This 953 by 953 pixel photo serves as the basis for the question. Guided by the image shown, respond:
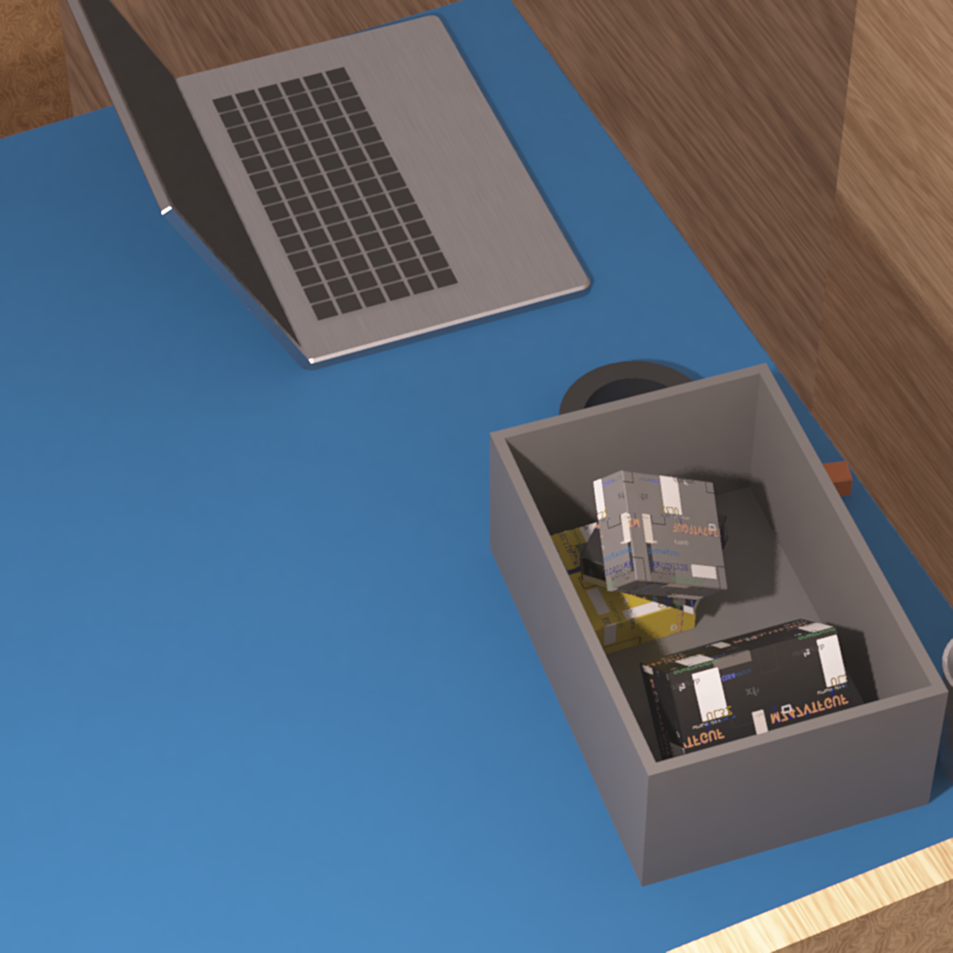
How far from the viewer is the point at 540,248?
2.350 m

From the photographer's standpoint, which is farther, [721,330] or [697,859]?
[721,330]

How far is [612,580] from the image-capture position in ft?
6.569

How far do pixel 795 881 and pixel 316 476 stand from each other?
47.2 cm

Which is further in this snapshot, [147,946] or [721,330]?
[721,330]

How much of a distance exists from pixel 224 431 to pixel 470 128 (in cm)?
36.0

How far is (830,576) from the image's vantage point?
207.3cm

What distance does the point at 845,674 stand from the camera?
6.542 ft

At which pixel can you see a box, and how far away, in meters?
[744,686], 1.978 meters

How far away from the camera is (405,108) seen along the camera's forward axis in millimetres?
2457

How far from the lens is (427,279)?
2327 mm

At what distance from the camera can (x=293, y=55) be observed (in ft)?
8.200

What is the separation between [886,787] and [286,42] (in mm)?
2046

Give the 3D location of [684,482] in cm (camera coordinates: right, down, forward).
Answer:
(13.7, 0.4, 204.1)

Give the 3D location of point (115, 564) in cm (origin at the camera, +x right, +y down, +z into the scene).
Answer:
(-25.2, 6.2, 215.9)

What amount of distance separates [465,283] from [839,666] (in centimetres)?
49.1

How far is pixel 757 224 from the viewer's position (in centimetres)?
361.0
